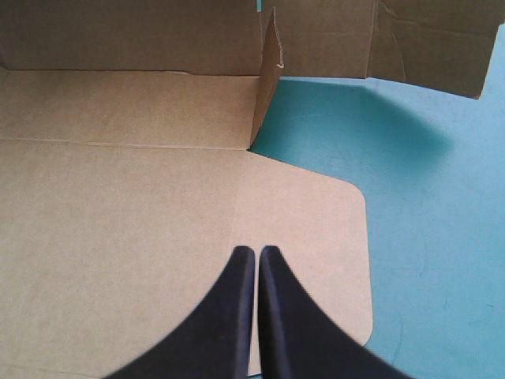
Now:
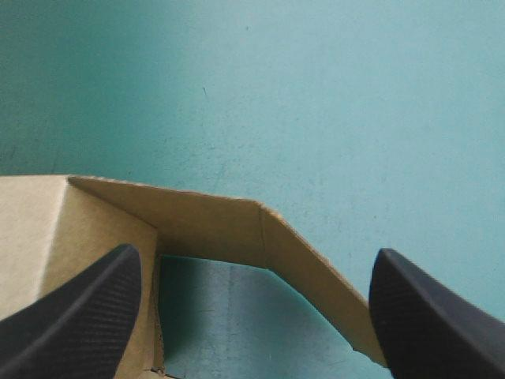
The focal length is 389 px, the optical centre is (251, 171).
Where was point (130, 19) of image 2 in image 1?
out of view
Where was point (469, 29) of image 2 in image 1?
out of view
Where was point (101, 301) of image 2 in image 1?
on the gripper
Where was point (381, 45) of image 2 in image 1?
out of view
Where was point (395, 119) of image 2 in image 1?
out of view
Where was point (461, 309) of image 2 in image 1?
on the gripper
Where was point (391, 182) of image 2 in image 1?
out of view
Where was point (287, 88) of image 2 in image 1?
out of view
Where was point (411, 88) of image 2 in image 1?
out of view
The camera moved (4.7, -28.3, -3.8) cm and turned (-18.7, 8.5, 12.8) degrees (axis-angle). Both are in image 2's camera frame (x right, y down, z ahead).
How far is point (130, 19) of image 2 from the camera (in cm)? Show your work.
Match in image 1: out of view, so can't triangulate
Estimated depth ≈ 45.2 cm
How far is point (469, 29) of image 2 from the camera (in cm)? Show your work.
Match in image 1: out of view, so can't triangulate
Estimated depth ≈ 43.5 cm
